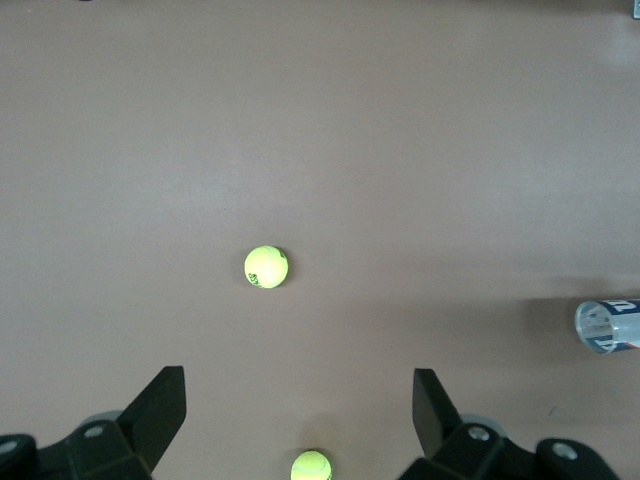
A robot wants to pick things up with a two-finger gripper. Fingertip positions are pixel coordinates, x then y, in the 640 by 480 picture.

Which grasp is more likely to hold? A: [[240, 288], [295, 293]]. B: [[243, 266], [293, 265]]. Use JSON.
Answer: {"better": "B", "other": "slips"}

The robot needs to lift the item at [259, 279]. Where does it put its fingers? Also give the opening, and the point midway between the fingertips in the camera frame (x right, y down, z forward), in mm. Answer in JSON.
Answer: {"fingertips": [[251, 244], [285, 286]], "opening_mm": 86, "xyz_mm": [-88, 34, 622]}

